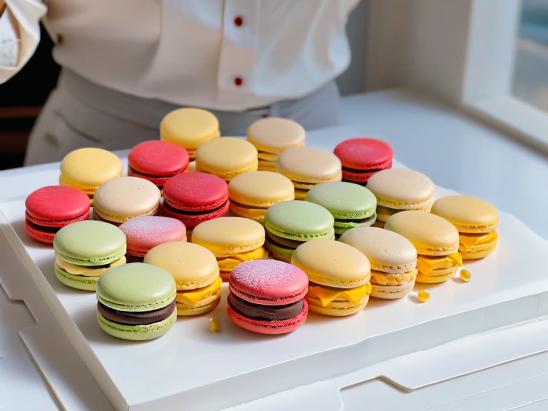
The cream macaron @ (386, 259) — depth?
26.3 in

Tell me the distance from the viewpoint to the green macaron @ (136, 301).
24.4 in

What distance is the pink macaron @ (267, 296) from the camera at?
24.8 in

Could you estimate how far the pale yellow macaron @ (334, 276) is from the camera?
25.6 in

